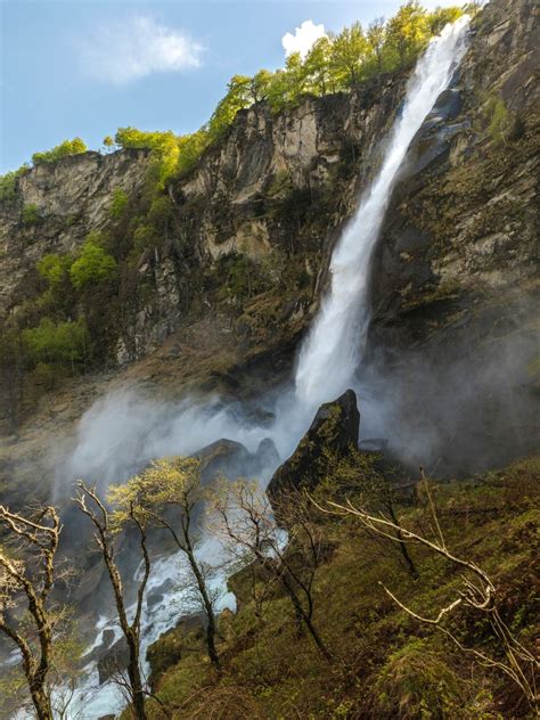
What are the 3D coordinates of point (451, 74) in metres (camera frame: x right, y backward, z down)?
(13.31, -32.34, -20.90)

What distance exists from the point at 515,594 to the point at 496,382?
567 inches

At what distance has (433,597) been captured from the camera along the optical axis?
31.4ft

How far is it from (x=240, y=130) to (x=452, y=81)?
23198 mm

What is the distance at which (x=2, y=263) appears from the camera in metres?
66.6

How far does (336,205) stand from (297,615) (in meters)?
34.4

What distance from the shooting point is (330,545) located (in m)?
17.8

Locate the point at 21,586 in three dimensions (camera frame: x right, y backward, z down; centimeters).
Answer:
(-480, -852, 436)

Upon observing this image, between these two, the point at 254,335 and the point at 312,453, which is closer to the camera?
the point at 312,453

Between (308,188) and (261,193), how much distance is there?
4.80 metres

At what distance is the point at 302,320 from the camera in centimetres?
3644

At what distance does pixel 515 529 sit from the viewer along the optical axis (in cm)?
1021

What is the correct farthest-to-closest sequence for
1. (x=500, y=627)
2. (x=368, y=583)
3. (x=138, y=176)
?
(x=138, y=176)
(x=368, y=583)
(x=500, y=627)

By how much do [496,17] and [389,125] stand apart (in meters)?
9.57

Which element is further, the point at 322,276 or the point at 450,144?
the point at 322,276

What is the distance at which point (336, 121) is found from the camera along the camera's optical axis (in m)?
42.2

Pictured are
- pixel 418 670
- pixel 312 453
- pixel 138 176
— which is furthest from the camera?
pixel 138 176

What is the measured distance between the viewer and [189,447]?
3584cm

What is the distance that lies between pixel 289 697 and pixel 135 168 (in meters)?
72.6

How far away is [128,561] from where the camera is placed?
26594 millimetres

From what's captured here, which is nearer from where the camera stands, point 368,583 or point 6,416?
point 368,583

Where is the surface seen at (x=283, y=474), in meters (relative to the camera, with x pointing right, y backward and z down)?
(0.69, -23.12, 5.99)

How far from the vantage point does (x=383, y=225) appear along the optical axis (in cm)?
2853
